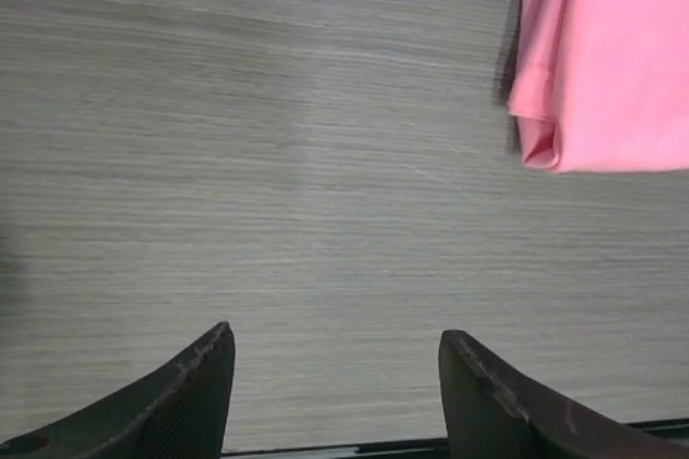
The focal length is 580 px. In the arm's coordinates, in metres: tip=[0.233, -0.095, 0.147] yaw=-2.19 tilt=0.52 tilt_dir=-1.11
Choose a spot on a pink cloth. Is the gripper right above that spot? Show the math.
Pink cloth: pixel (669, 47)
Going straight down, the gripper lands at: (266, 186)
Gap right in the image ≈ 0.197 m
Gap up in the image ≈ 0.061 m
Image right, in the arm's axes = (cos(yaw), sin(yaw)) = (cos(-2.19), sin(-2.19)) = (-0.580, -0.814)
Image up, in the arm's axes = (-sin(yaw), cos(yaw)) = (0.814, -0.580)
Move = gap right · image right + gap up · image up = 0.197 · (-0.580, -0.814) + 0.061 · (0.814, -0.580) = (-0.065, -0.196) m
Goal = tip + move = (0.233, -0.095) + (-0.065, -0.196) = (0.168, -0.291) m
Length of the move = √((-0.065)² + (-0.196)²) = 0.206 m
Lined up (within 0.02 m)? 0.206 ≥ 0.02, so no
